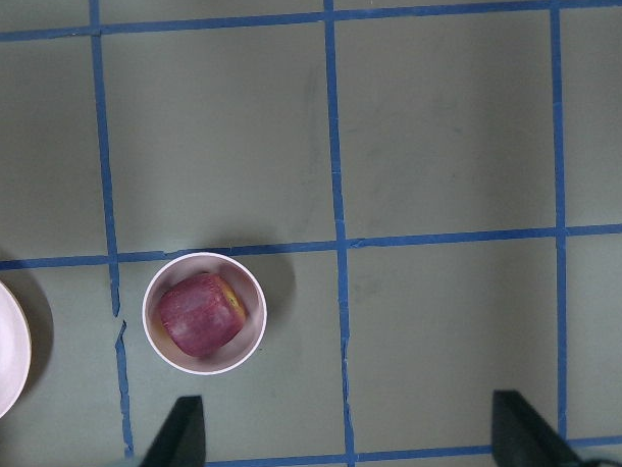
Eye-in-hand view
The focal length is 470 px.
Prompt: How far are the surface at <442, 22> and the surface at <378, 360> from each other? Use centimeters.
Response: about 36.2 cm

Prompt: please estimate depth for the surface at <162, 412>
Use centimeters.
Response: about 51.6 cm

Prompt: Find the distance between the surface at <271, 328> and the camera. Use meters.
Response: about 0.512 m

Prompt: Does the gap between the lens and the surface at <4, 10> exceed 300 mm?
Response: yes

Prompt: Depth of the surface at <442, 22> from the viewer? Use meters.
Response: about 0.491 m

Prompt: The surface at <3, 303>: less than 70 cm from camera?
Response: yes

